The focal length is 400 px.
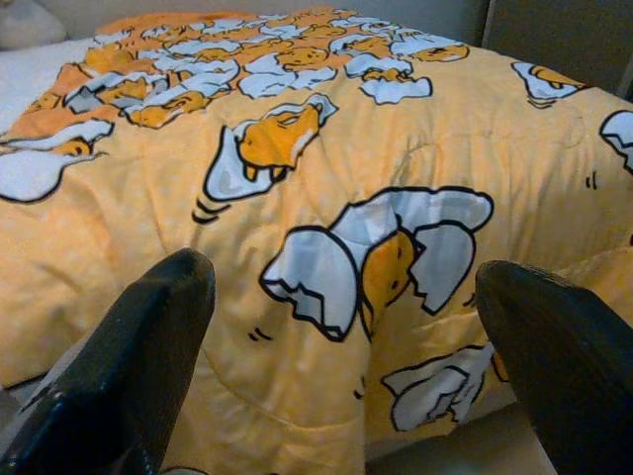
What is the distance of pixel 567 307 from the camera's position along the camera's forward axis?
7.1 cm

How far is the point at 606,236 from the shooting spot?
0.527 meters

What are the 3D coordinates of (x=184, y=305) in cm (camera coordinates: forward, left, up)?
(8.1, 2.6, -1.4)

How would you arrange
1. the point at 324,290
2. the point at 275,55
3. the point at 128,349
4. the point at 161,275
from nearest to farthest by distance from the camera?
1. the point at 128,349
2. the point at 161,275
3. the point at 324,290
4. the point at 275,55

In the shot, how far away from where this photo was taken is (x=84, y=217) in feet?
1.292

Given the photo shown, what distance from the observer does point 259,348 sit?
1.304 feet

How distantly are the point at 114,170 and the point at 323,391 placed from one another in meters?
0.319

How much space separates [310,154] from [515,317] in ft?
1.239

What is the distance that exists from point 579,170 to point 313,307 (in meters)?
0.373

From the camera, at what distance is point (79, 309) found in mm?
360

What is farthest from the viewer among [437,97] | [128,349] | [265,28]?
[265,28]

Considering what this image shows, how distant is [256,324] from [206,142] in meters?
0.214

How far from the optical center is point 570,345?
0.224ft

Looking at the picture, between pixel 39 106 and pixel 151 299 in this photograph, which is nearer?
pixel 151 299

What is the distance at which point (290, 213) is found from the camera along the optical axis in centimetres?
39.5

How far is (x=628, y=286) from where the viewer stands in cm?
53.9

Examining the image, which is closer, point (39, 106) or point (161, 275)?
point (161, 275)

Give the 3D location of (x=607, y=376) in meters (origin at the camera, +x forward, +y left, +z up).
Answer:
(0.061, -0.045, -0.022)

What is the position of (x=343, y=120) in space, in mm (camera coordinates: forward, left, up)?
(516, -36, 148)

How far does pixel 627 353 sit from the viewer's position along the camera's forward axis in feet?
0.201

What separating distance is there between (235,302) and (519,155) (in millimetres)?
368

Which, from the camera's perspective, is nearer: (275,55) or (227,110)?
(227,110)

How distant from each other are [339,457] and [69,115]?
0.626 m
